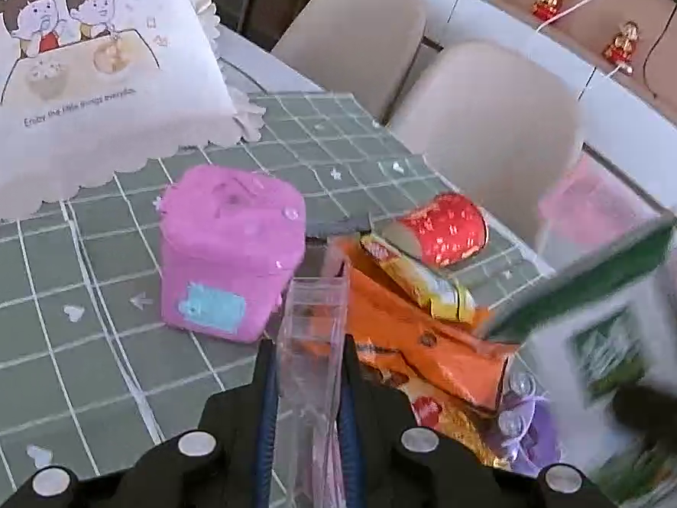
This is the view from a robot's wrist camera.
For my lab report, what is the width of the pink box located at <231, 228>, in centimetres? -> Approximately 7.8 centimetres.
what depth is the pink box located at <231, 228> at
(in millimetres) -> 262 millimetres.
